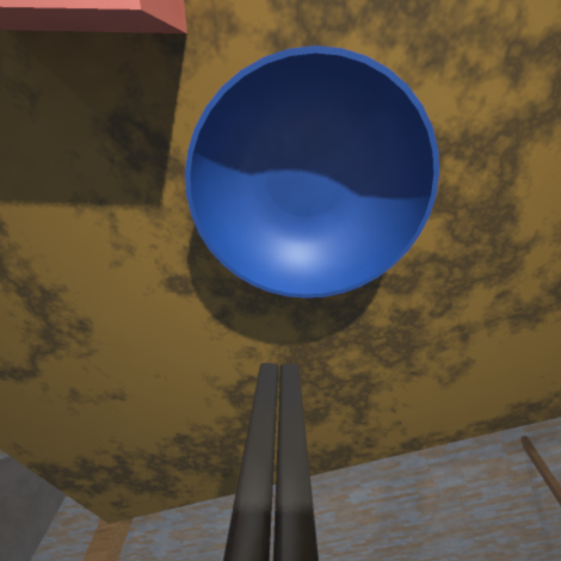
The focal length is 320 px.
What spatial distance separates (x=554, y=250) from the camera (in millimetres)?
246

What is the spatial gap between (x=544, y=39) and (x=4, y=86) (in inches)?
13.00

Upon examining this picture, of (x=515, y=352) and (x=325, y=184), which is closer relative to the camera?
(x=325, y=184)

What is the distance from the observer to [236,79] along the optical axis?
153mm

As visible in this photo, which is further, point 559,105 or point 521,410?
point 521,410

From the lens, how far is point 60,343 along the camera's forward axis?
0.313 metres

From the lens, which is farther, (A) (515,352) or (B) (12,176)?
(A) (515,352)

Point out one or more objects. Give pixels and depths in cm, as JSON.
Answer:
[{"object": "bowl", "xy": [312, 172], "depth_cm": 21.6}]

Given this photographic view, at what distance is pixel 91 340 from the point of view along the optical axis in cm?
31.0

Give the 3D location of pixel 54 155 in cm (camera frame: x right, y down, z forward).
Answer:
(-15.9, -8.8, 21.8)

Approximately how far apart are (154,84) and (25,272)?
19.6 centimetres

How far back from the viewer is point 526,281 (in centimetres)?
26.1

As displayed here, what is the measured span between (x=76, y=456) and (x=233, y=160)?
42.6cm

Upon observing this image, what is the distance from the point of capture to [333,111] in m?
0.191

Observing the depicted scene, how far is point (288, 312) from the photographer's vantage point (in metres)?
0.285

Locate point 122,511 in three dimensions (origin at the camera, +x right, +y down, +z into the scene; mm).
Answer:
(-228, 330, 484)

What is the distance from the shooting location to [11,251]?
26.0cm

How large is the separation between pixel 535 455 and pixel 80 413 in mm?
2241
